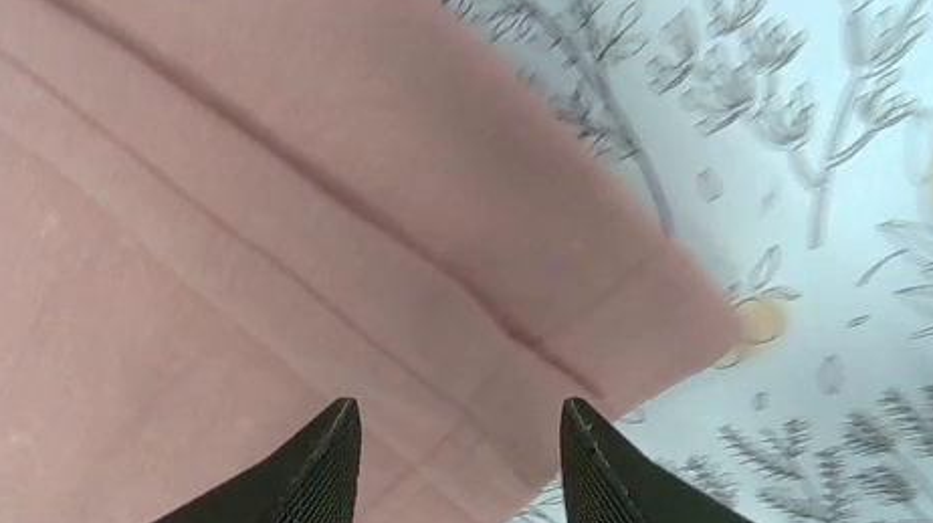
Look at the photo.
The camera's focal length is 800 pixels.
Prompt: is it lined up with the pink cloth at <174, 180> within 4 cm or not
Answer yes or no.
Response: No.

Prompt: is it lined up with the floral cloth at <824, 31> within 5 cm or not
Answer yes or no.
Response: No.

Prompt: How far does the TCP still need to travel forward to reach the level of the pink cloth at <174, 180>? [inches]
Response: 2.3 in.

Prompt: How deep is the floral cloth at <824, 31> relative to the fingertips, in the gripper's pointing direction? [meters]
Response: 0.068 m.

